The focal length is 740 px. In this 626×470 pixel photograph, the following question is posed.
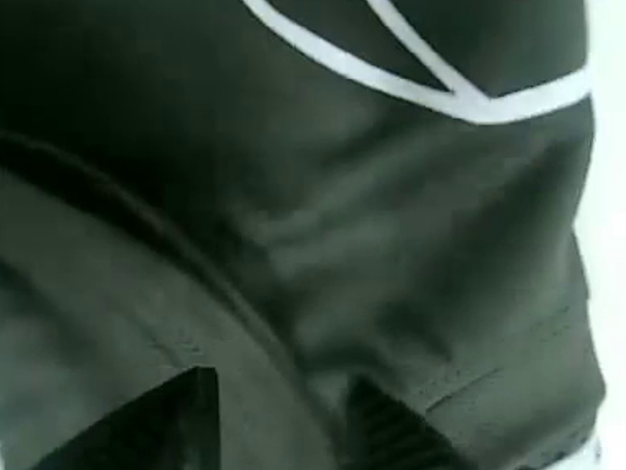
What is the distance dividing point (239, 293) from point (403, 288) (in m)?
0.03

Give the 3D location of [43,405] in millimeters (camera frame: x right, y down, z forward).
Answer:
(-60, 38, 160)

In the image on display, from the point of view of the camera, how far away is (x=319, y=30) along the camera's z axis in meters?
0.13

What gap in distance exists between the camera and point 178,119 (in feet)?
0.45

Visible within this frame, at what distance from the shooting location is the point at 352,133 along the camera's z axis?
13.6 centimetres

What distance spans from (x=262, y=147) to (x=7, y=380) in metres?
0.08

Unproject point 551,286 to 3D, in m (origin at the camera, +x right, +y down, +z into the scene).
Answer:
(0.044, 0.010, 0.141)

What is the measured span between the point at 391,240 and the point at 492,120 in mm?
28

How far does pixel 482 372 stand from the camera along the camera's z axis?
14.4cm

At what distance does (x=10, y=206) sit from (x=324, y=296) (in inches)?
2.48

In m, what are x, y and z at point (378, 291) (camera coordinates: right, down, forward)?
(0.013, 0.011, 0.145)

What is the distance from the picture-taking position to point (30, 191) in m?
0.14

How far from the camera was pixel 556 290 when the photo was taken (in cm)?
14.2

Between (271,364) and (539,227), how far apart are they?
5.7cm

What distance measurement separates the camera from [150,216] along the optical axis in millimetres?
142

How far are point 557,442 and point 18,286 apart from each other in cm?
11.3

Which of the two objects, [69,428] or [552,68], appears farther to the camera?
[69,428]

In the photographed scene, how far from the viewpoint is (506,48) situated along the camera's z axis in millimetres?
131

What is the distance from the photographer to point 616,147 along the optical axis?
15.5 cm
